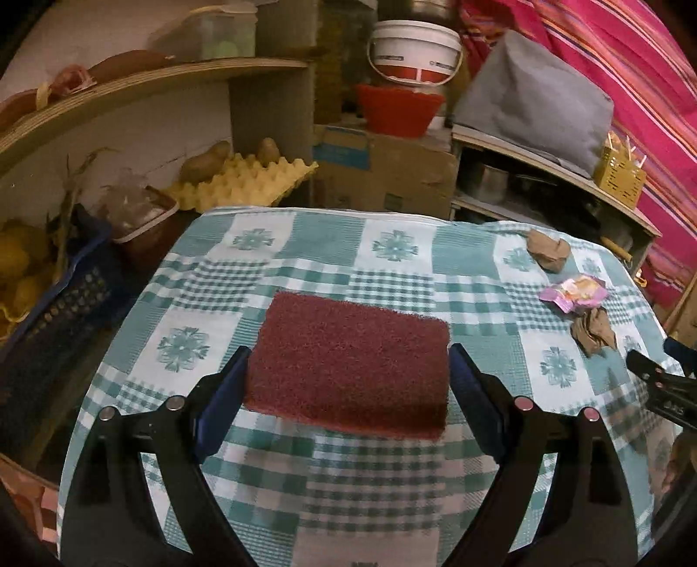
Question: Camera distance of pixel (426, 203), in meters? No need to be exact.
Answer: 0.59

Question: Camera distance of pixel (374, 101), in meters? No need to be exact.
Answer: 0.55

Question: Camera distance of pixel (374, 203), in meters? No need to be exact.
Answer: 0.66

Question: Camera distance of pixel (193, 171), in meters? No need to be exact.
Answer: 0.49

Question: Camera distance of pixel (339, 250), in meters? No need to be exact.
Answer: 0.28

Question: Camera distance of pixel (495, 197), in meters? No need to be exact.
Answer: 0.72

